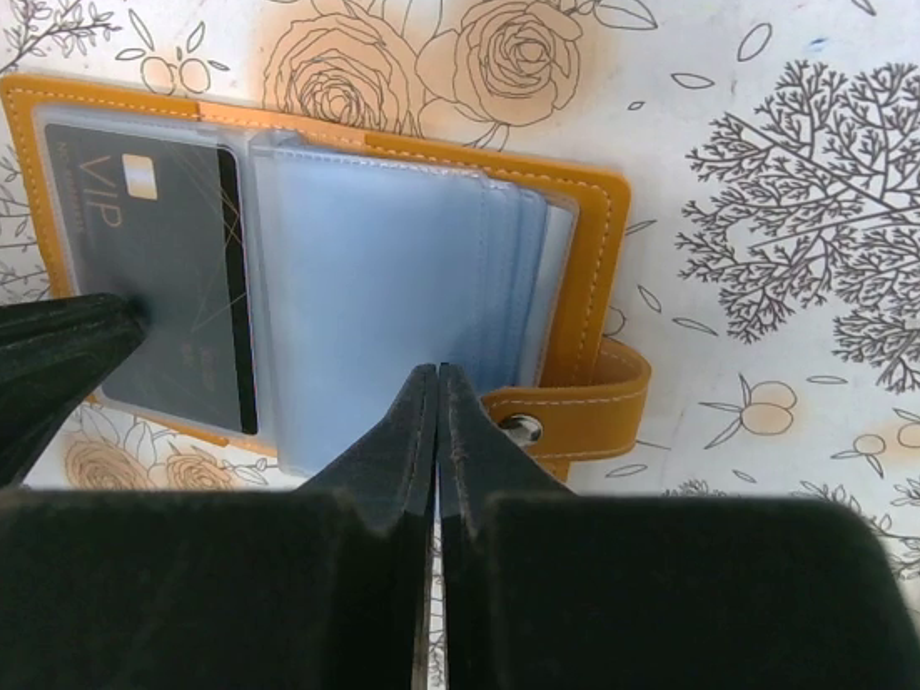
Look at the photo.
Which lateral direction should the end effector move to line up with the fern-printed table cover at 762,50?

right

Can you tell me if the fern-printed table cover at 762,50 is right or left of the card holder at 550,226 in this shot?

right

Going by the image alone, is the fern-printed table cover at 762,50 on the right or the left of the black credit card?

right

